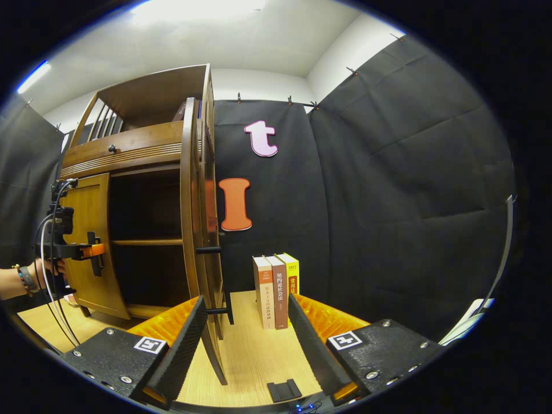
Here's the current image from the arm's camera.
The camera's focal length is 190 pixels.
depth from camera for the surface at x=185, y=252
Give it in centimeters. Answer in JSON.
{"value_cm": 16.0}
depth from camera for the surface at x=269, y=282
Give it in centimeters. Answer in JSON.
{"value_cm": 50.8}
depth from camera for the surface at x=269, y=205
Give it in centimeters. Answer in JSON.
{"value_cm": 102.5}
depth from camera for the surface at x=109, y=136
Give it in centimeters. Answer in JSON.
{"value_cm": 37.5}
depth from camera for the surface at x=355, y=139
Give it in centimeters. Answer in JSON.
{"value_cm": 90.2}
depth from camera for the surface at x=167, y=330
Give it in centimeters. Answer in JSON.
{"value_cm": 7.5}
